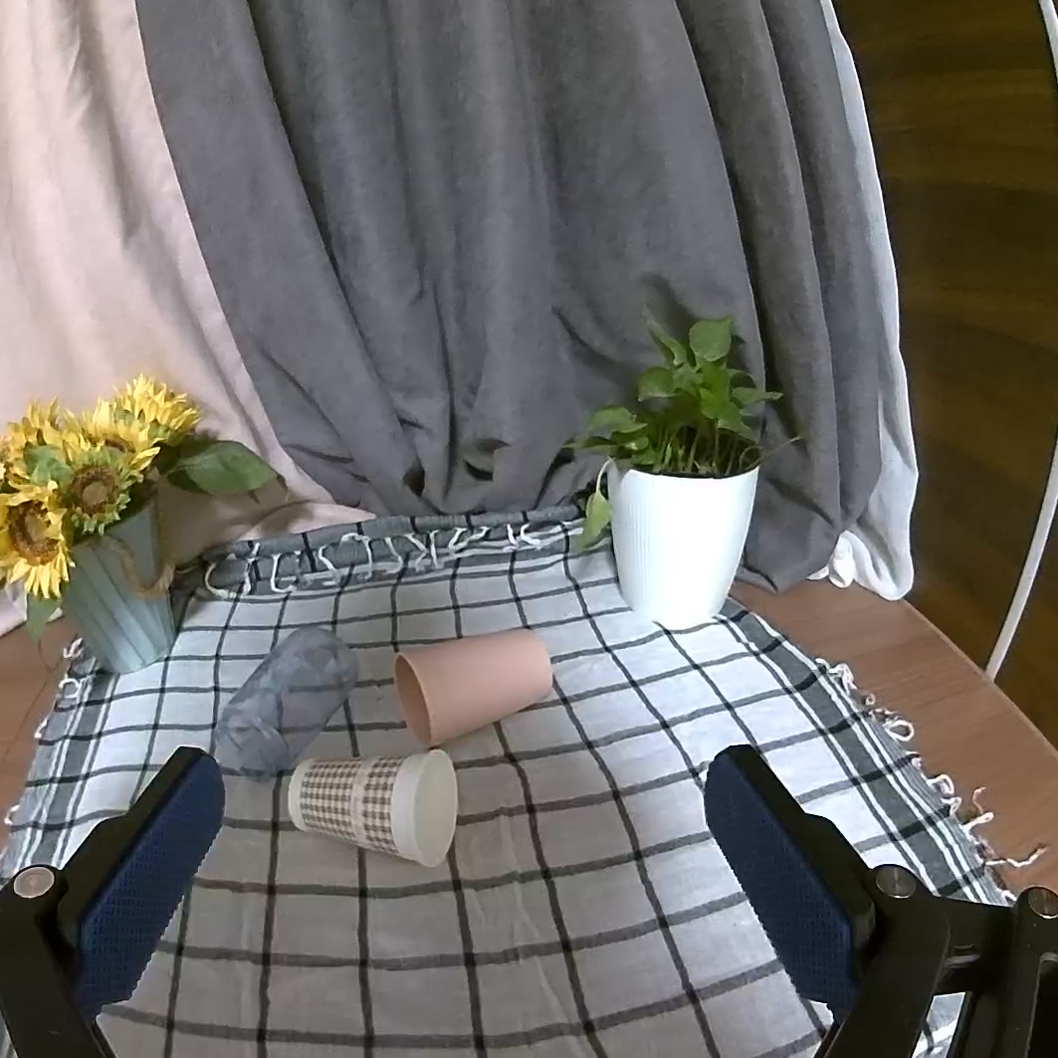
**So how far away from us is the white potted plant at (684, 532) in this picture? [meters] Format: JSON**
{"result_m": 0.505}

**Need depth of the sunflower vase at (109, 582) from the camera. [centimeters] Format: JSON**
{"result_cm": 51.1}

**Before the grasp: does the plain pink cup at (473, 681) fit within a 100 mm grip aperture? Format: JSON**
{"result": true}

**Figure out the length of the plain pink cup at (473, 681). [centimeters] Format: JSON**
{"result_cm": 12.4}

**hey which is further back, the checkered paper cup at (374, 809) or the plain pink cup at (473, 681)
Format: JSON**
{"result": "plain pink cup"}

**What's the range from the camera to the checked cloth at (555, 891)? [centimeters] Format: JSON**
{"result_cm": 34.1}

